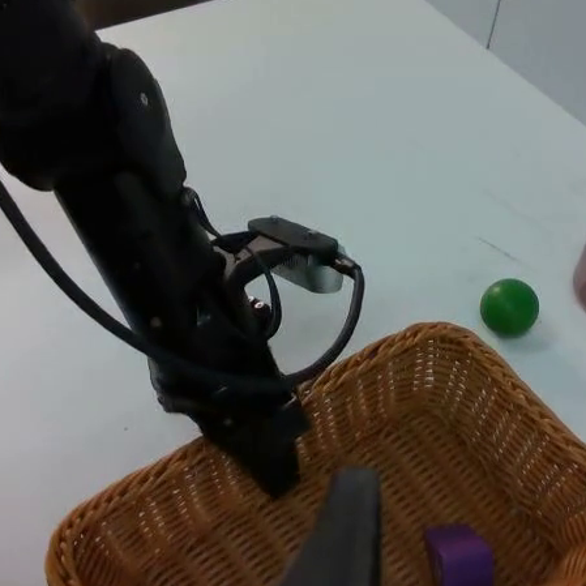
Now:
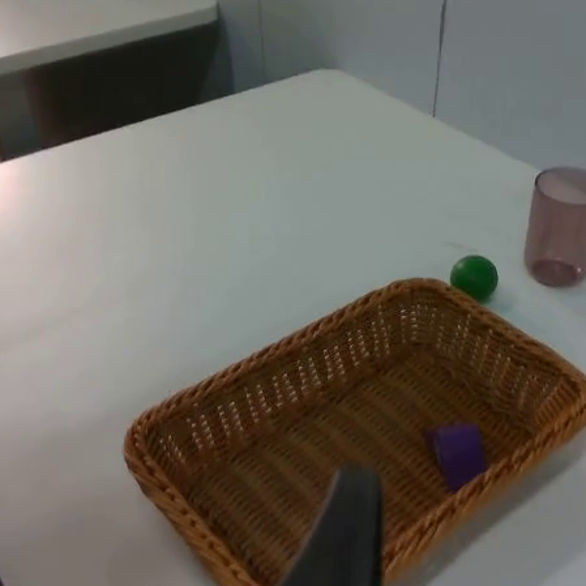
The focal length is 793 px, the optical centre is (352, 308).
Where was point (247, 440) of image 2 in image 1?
[210, 523]
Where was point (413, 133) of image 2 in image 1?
[461, 72]
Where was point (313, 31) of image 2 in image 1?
out of view
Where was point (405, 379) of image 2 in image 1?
[410, 446]
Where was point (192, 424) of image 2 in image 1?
[140, 514]
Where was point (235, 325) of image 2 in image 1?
hidden
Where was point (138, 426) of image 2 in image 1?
[68, 529]
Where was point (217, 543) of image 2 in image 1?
out of view
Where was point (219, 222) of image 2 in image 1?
[214, 184]
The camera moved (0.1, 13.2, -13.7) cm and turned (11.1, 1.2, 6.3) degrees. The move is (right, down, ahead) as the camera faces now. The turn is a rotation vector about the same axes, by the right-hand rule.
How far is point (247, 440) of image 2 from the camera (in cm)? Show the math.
In image 1: (210, 523)
Lens distortion: small
Without the rotation = (210, 523) rotated by (-11.1, -1.2, -6.3) degrees = (216, 717)
Shift in y = 717 - 440 = 277 px
Pixels from centre = 717 - 308 = 409 px
Depth = (focal length · move down - pixels from centre · move ahead) / shift = (793 · 13.2 - 409 · (-13.7)) / 277 = (10467.6 - (-5603.3)) / 277 = 16070.9 / 277 = 58.0 cm
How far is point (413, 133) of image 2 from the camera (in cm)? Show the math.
In image 1: (461, 72)
Lens distortion: small
Without the rotation = (461, 72) rotated by (-11.1, -1.2, -6.3) degrees = (423, 223)
Shift in y = 223 - 133 = 90 px
Pixels from centre = 223 - 308 = -85 px
Depth = (focal length · move down - pixels from centre · move ahead) / shift = (793 · 13.2 - (-85) · (-13.7)) / 90 = (10467.6 - 1164.5) / 90 = 9303.1 / 90 = 103.4 cm
